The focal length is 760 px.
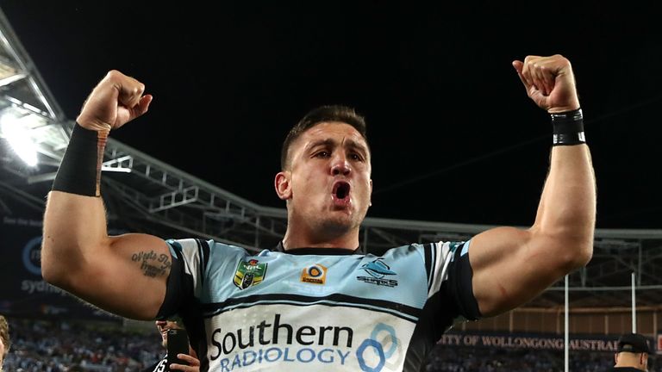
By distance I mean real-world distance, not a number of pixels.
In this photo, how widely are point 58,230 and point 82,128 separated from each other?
12.8 inches

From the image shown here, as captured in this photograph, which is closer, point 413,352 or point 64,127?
point 413,352

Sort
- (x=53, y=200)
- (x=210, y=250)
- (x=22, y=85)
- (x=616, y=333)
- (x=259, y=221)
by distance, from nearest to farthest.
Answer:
(x=53, y=200)
(x=210, y=250)
(x=22, y=85)
(x=259, y=221)
(x=616, y=333)

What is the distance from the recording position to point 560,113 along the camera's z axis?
228 cm

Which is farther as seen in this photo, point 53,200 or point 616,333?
point 616,333

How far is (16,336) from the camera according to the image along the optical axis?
2447cm

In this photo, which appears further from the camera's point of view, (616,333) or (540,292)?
(616,333)

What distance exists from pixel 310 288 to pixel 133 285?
0.54 metres

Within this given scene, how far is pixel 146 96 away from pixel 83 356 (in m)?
24.8

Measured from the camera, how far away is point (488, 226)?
73.6 ft

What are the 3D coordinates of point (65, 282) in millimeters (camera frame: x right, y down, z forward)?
(-762, 276, 2176)

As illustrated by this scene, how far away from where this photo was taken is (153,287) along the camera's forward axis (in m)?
2.36

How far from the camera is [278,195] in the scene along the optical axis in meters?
2.93

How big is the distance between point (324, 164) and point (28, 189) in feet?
72.2

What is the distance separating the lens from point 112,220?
23.8 metres

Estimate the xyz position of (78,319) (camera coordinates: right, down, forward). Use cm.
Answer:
(-869, 461, 2600)

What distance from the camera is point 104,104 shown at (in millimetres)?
2268

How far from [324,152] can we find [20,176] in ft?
66.4

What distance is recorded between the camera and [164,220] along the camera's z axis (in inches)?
886

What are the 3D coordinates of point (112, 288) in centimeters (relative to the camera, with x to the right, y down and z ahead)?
(-65, 30, 226)

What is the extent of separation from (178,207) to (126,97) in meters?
21.1

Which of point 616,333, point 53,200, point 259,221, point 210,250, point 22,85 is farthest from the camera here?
point 616,333

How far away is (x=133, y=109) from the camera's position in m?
2.46
